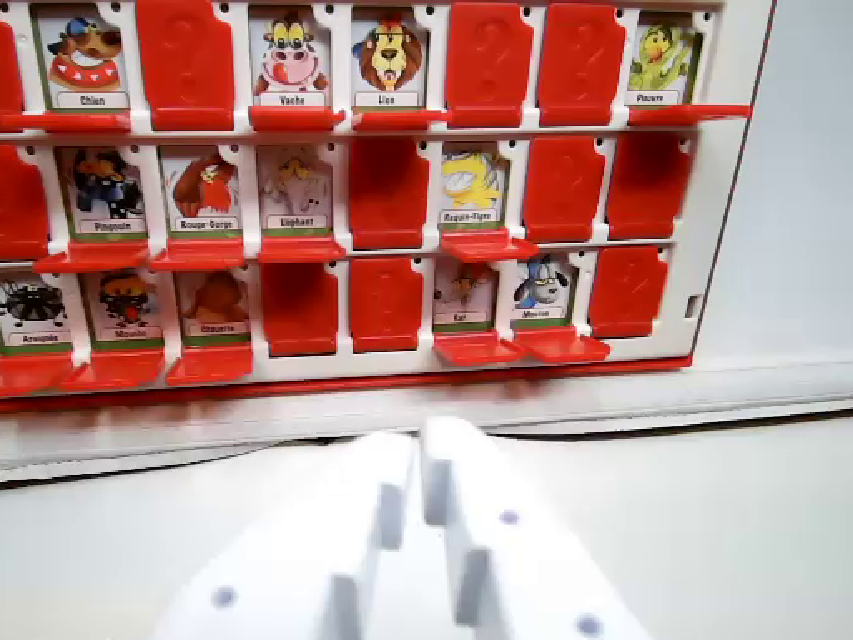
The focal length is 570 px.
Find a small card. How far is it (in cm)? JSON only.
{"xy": [78, 45], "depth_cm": 17.8}
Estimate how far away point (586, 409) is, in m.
0.24
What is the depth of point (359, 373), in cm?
22.6
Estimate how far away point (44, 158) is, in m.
0.19
